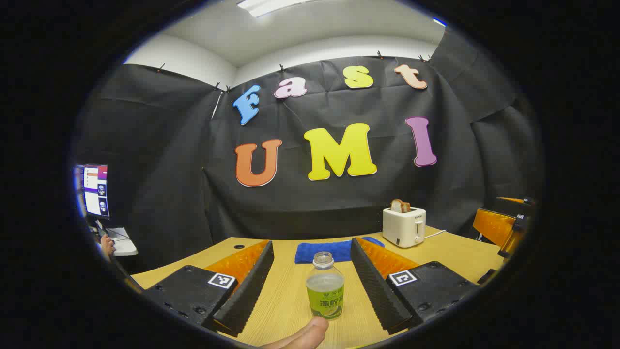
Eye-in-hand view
Of the white toaster at <404, 226> and the surface at <206, 185>, which is a longer way from the camera? Return JSON.

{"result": "surface at <206, 185>"}

Can you see whether the surface at <231, 93> or the black cloth wall at <315, 203> is farther from the camera? Return JSON.

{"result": "surface at <231, 93>"}

Camera distance of the surface at <218, 166>? (Unit: metres) Return JSON.

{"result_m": 0.853}

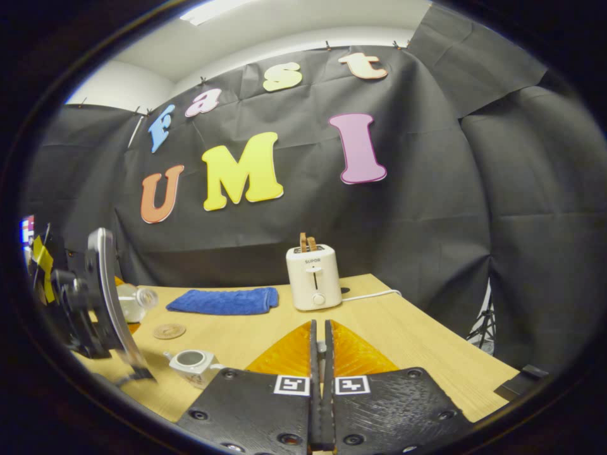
Of the coaster at <169, 330> and the blue cloth at <224, 301>, which is a longer way from the camera? Return JSON.

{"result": "blue cloth"}

Can you see whether the white toaster at <312, 276> or the surface at <446, 339> is farther from the camera? Return JSON.

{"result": "white toaster at <312, 276>"}

Camera distance of the surface at <388, 210>? (Unit: metres) Return JSON.

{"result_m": 0.640}

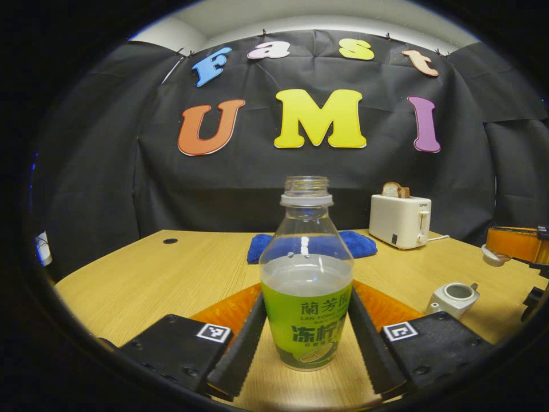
Of the light wooden tabletop at <168, 280> and the surface at <173, 229>, which is a longer way from the camera? Return JSON.

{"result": "surface at <173, 229>"}

Can you see whether the surface at <236, 248> or the surface at <163, 135> is farther from the camera? Return JSON.

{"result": "surface at <163, 135>"}

Camera distance of the surface at <262, 304>? (Unit: metres) Return JSON.

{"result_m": 0.108}

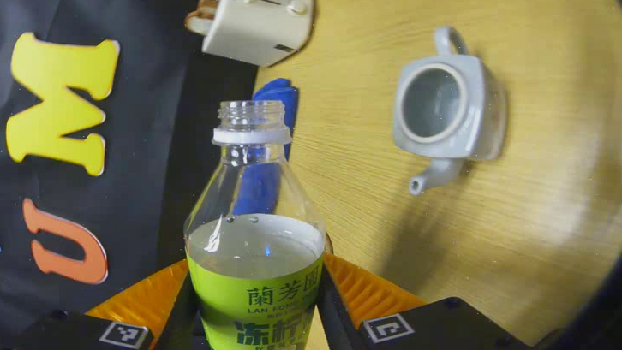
Of the surface at <58, 67> and the bottle at <254, 241>, which is a longer way from the camera? Return JSON.

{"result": "surface at <58, 67>"}

Can you see whether the surface at <408, 20> or the surface at <280, 279> is farther from the camera? Return JSON.

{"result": "surface at <408, 20>"}

Camera distance of the surface at <18, 141>? (Unit: metres) Return JSON.

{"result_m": 0.359}

